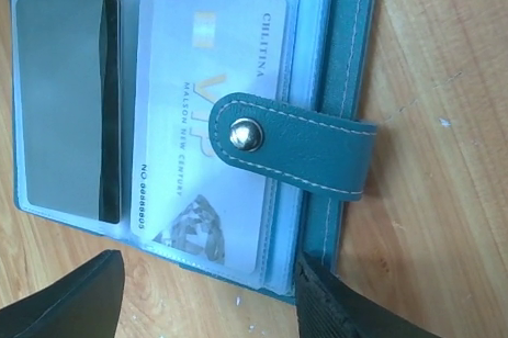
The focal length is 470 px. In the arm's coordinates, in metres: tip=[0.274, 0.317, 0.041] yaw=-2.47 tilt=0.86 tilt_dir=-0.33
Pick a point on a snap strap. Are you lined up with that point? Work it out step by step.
Snap strap: at (289, 142)
Where the gripper would land if it went straight down: (223, 252)
Offset right in the image ≈ 0.029 m
Offset up in the image ≈ 0.038 m
Image right, in the arm's axes = (cos(yaw), sin(yaw)) = (cos(-2.47), sin(-2.47)) = (-0.783, -0.622)
Image up, in the arm's axes = (-sin(yaw), cos(yaw)) = (0.622, -0.783)
Move = offset right * image right + offset up * image up = 0.029 * (-0.783, -0.622) + 0.038 * (0.622, -0.783) = (0.001, -0.048) m
Goal = tip + move = (0.274, 0.317) + (0.001, -0.048) = (0.275, 0.269) m
Length of the move = sqrt(0.001^2 + (-0.048)^2) = 0.048 m
Lined up (within 0.02 m)? 0.048 >= 0.02, so no
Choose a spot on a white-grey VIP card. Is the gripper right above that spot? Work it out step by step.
White-grey VIP card: at (206, 58)
Where the gripper would land if it went straight down: (223, 252)
Offset right in the image ≈ -0.005 m
Offset up in the image ≈ 0.063 m
Image right, in the arm's axes = (cos(yaw), sin(yaw)) = (cos(-2.47), sin(-2.47)) = (-0.783, -0.622)
Image up, in the arm's axes = (-sin(yaw), cos(yaw)) = (0.622, -0.783)
Move = offset right * image right + offset up * image up = -0.005 * (-0.783, -0.622) + 0.063 * (0.622, -0.783) = (0.043, -0.046) m
Goal = tip + move = (0.274, 0.317) + (0.043, -0.046) = (0.317, 0.271) m
Length of the move = sqrt(0.043^2 + (-0.046)^2) = 0.063 m
Lined up (within 0.02 m)? 0.063 >= 0.02, so no
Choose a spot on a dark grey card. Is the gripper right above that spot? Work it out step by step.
Dark grey card: at (60, 104)
Where the gripper would land if it went straight down: (223, 252)
Offset right in the image ≈ -0.073 m
Offset up in the image ≈ 0.049 m
Image right, in the arm's axes = (cos(yaw), sin(yaw)) = (cos(-2.47), sin(-2.47)) = (-0.783, -0.622)
Image up, in the arm's axes = (-sin(yaw), cos(yaw)) = (0.622, -0.783)
Move = offset right * image right + offset up * image up = -0.073 * (-0.783, -0.622) + 0.049 * (0.622, -0.783) = (0.088, 0.007) m
Goal = tip + move = (0.274, 0.317) + (0.088, 0.007) = (0.362, 0.324) m
Length of the move = sqrt(0.088^2 + 0.007^2) = 0.088 m
Lined up (within 0.02 m)? 0.088 >= 0.02, so no
